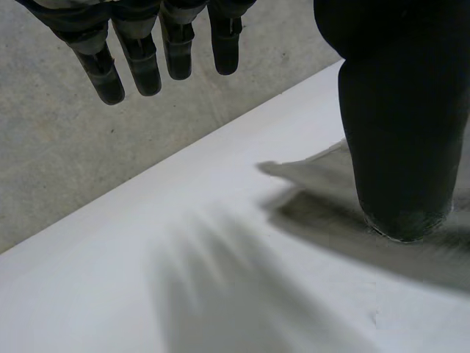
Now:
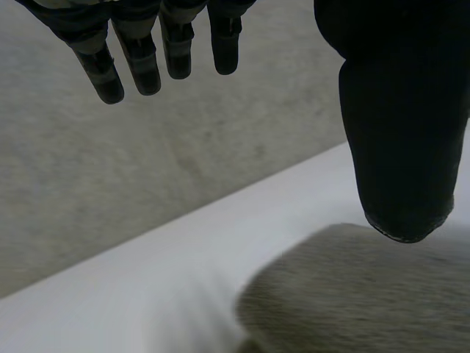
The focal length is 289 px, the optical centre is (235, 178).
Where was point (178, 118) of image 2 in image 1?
[200, 22]
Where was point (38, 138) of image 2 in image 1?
[56, 51]
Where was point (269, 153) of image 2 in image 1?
[295, 59]
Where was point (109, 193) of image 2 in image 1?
[139, 110]
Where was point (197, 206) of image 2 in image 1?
[228, 119]
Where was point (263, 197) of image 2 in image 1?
[298, 100]
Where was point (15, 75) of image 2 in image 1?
out of view
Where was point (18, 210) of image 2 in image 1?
[51, 133]
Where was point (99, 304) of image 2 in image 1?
[163, 206]
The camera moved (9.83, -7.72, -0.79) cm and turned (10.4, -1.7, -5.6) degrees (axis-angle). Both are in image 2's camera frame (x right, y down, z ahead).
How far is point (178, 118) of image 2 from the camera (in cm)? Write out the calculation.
Same point in image 1: (200, 22)
Lens distortion: small
With the camera's turn undone = (200, 22) rotated by (-10.4, 1.7, 5.6) degrees = (223, 83)
Disparity in x = 223 − 178 = 45 px
Pixels from centre = 223 − 235 = -12 px
Depth = (focal length × move right − pixels from centre × move ahead) / disparity = (289 × 9.83 − (-12) × (-0.79)) / 45 = (2840.87 − 9.48) / 45 = 2831.39 / 45 = 62.9 cm
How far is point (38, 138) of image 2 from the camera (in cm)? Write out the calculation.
Same point in image 1: (56, 51)
Lens distortion: small
With the camera's turn undone = (56, 51) rotated by (-10.4, 1.7, 5.6) degrees = (88, 96)
Disparity in x = 88 − 38 = 50 px
Pixels from centre = 88 − 235 = -147 px
Depth = (focal length × move right − pixels from centre × move ahead) / disparity = (289 × 9.83 − (-147) × (-0.79)) / 50 = (2840.87 − 116.13) / 50 = 2724.74 / 50 = 54.5 cm
